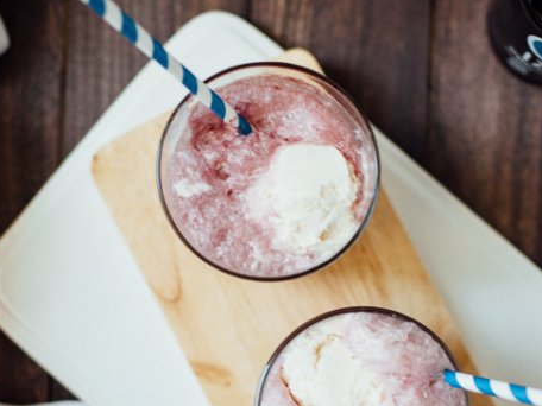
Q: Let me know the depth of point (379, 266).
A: ~20.7in
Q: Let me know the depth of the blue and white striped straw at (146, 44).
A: ~16.3in
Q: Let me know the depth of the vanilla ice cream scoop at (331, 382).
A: ~18.8in
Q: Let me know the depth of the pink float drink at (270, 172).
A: ~18.8in
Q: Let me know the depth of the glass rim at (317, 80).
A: ~19.3in
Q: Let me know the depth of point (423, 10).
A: ~23.2in
